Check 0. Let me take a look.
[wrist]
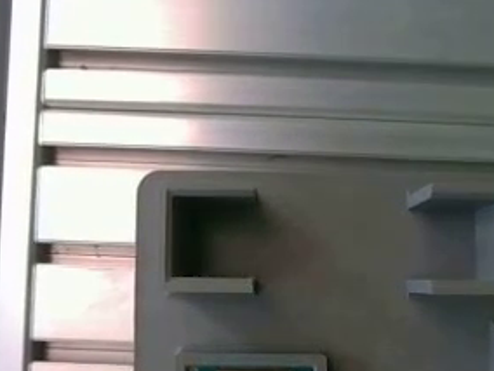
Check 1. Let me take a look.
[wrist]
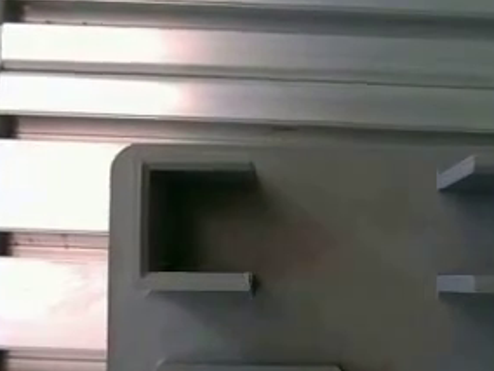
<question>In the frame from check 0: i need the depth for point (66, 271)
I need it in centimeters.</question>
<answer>~28.2 centimeters</answer>
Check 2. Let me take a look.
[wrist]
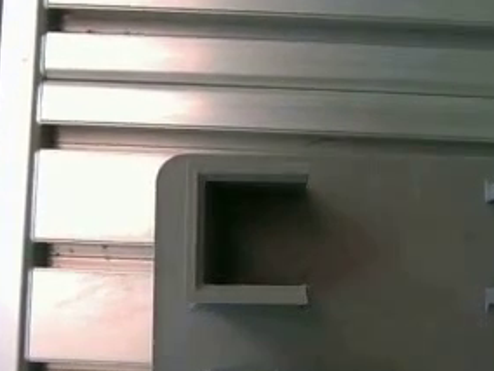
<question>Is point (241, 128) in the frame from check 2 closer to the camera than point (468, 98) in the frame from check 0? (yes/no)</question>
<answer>yes</answer>
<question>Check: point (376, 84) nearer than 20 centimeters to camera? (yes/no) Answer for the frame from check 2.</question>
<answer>no</answer>
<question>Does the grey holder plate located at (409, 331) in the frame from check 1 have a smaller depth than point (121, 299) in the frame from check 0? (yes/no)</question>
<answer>yes</answer>
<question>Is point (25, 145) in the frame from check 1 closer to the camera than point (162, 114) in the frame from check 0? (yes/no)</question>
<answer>yes</answer>
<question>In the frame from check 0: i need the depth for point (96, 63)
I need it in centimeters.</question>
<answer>~29.5 centimeters</answer>
